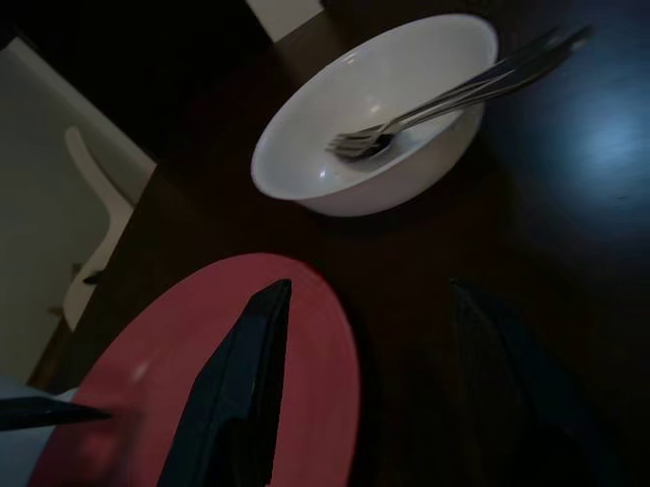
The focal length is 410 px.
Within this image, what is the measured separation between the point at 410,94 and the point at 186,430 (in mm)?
250

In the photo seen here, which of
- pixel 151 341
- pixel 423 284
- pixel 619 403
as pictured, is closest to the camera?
pixel 619 403

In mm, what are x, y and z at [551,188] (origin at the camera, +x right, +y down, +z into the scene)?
(103, -23, 186)

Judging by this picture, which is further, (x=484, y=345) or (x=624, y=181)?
(x=624, y=181)

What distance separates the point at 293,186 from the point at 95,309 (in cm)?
26.4

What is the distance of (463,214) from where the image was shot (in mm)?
205

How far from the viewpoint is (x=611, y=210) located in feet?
0.541

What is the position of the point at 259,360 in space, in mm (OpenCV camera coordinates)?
(-12, 23, 76)

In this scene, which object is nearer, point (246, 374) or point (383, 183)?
point (246, 374)

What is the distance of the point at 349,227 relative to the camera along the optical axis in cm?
24.5

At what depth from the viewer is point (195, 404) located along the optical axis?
69 millimetres

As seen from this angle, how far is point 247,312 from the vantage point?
8.9cm

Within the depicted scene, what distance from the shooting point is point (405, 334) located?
0.183m

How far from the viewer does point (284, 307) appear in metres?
0.095

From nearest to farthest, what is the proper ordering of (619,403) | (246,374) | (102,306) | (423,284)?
1. (246,374)
2. (619,403)
3. (423,284)
4. (102,306)

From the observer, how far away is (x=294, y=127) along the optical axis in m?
0.302

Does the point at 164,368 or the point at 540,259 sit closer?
the point at 540,259

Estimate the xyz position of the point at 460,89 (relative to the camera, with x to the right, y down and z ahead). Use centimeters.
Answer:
(6.0, -6.6, 18.3)

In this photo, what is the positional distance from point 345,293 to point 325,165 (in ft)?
0.353

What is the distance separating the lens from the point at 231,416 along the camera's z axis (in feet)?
0.218

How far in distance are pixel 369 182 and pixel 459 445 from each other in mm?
115

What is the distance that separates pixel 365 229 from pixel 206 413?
17.7 cm

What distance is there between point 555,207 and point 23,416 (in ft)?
0.946
